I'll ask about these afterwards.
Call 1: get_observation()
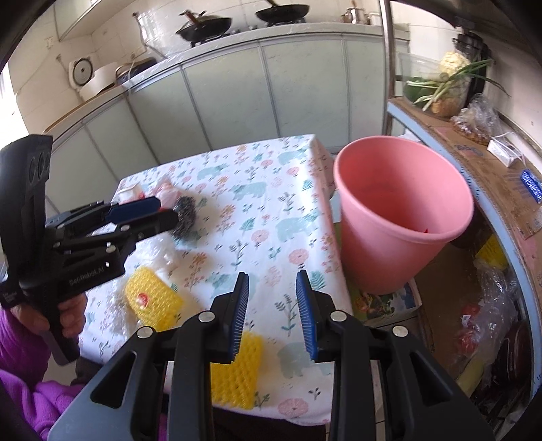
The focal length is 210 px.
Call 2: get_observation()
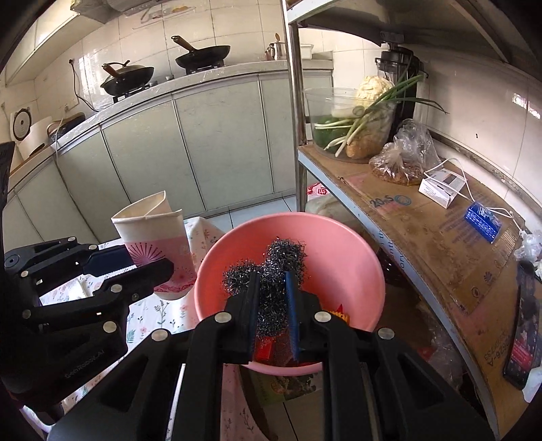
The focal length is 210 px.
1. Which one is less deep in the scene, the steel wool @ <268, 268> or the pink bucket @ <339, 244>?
The steel wool
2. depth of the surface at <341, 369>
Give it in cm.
5.1 cm
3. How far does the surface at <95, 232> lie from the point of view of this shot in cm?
94.7 cm
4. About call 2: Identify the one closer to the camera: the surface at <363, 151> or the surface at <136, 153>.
The surface at <363, 151>
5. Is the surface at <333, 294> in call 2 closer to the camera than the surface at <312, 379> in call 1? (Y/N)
N
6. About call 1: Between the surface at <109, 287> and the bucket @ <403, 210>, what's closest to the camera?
The surface at <109, 287>
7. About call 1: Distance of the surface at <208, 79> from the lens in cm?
80.3 cm
